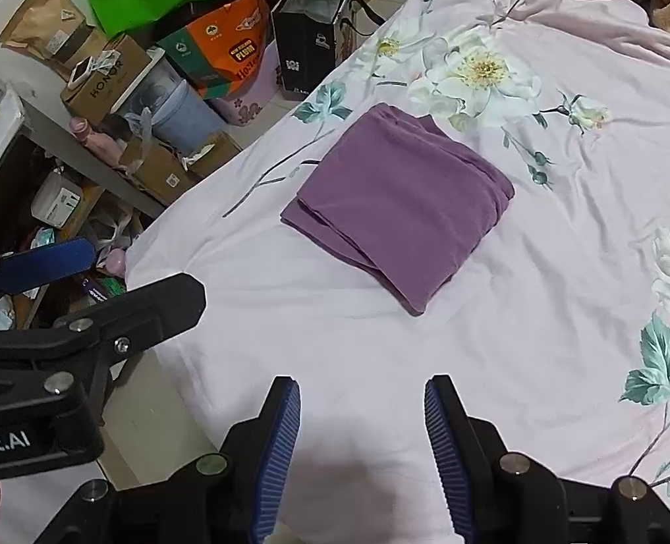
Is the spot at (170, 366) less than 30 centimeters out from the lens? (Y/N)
N
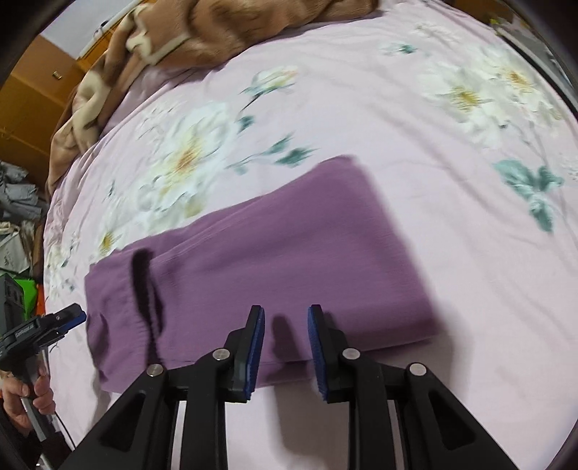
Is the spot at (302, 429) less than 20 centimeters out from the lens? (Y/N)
Y
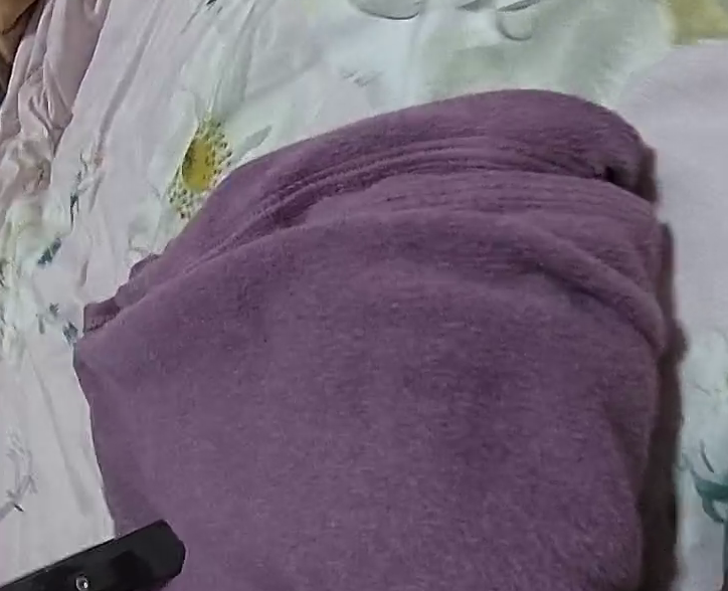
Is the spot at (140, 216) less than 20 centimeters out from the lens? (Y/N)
N
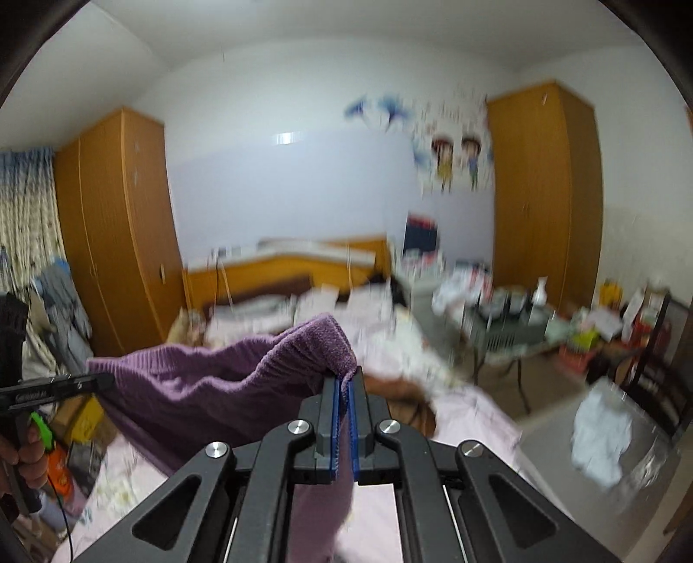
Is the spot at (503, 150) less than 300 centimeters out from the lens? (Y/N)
Y
